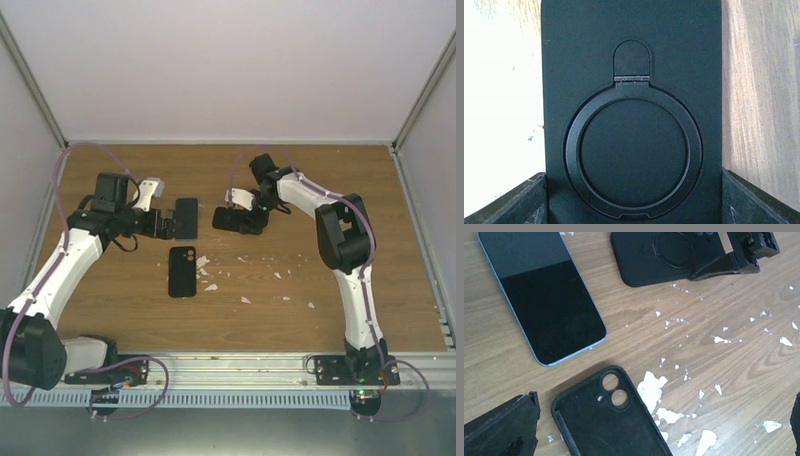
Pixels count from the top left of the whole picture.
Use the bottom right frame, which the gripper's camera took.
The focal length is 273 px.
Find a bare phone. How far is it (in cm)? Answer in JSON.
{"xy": [541, 297], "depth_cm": 25.7}
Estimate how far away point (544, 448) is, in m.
0.230
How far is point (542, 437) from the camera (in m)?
0.232
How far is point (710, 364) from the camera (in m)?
0.321
